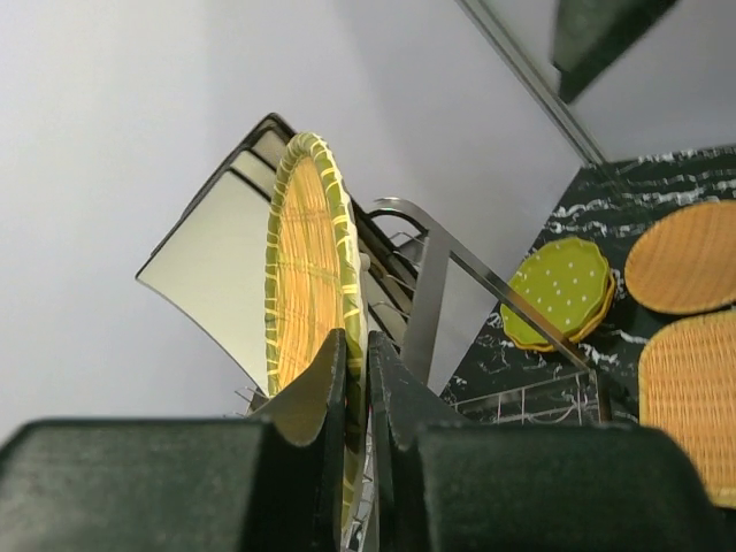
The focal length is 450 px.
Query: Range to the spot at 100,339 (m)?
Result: about 0.600 m
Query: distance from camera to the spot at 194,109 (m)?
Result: about 0.618 m
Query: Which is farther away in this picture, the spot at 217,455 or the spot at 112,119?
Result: the spot at 112,119
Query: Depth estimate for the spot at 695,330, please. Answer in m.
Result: about 0.518 m
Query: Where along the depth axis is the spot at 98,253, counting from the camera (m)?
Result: about 0.589 m
